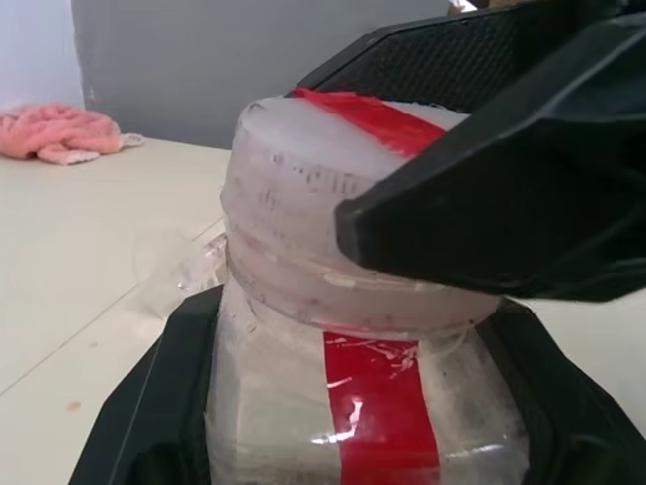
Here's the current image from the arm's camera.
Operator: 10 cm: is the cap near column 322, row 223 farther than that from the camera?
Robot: no
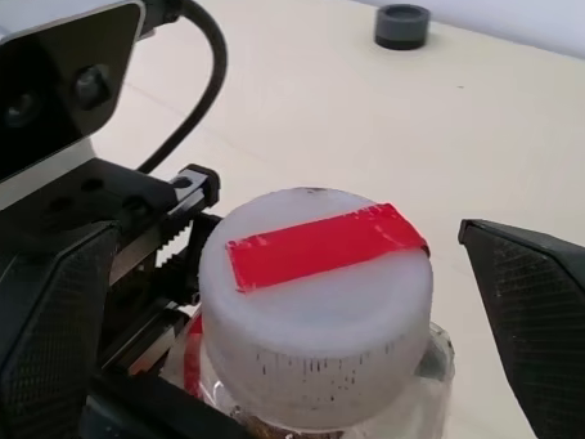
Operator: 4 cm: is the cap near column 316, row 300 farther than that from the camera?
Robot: yes
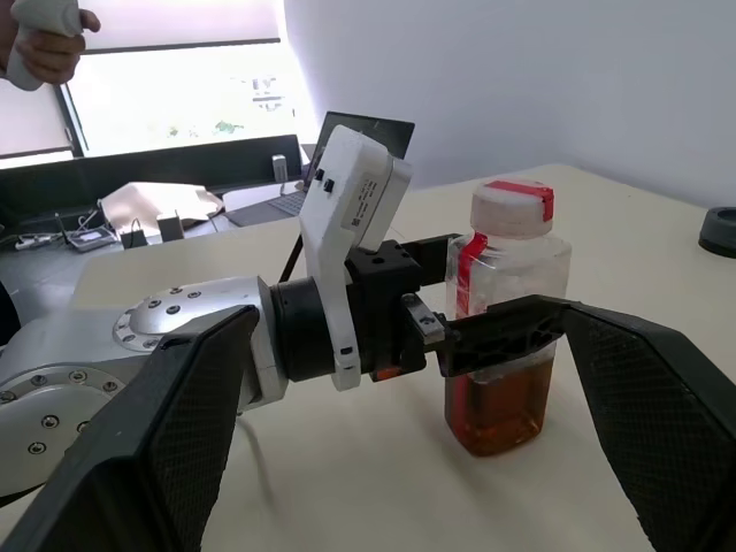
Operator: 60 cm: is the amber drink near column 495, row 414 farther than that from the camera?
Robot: no
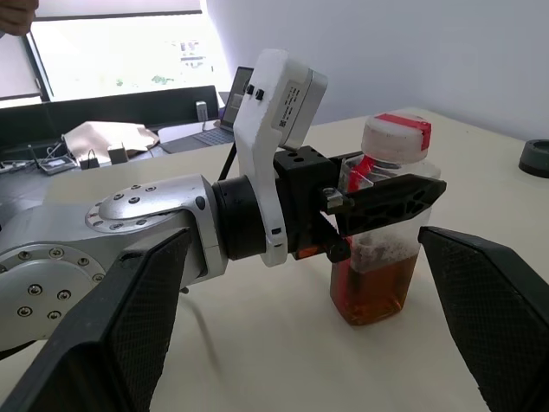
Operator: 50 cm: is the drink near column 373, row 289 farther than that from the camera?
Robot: no
